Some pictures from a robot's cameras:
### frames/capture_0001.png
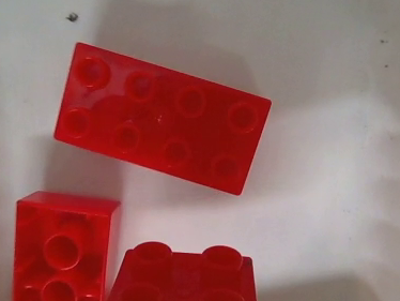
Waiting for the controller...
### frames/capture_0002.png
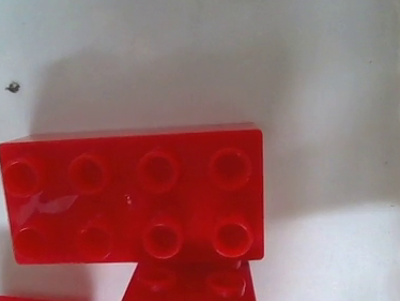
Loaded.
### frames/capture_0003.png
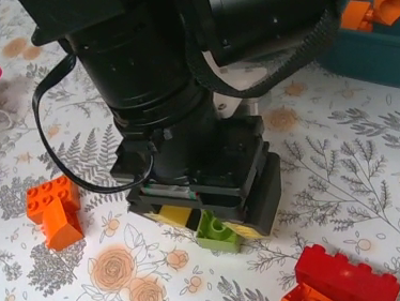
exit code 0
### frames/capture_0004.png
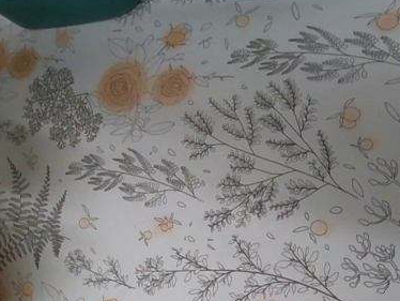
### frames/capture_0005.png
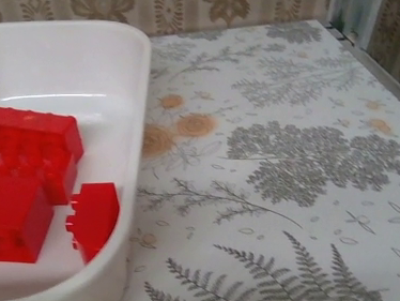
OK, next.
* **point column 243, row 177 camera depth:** 11.4 inches
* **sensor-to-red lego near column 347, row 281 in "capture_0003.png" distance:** 10.7 inches
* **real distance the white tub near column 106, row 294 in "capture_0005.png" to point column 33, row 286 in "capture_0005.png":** 2.3 inches
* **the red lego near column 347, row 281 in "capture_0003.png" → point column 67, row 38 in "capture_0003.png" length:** 8.7 inches
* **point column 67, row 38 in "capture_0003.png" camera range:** 7.5 inches
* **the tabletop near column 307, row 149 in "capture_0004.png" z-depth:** 10.1 inches
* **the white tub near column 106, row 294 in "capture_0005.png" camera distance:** 7.1 inches
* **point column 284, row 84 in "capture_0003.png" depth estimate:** 16.7 inches
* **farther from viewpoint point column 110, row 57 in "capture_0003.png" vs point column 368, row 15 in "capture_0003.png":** Point column 368, row 15 in "capture_0003.png"
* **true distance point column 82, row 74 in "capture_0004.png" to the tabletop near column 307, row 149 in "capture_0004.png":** 7.2 inches
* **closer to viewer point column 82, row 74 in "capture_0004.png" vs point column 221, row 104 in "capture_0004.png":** Point column 221, row 104 in "capture_0004.png"
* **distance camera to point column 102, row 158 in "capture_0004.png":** 11.9 inches
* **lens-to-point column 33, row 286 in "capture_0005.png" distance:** 8.5 inches
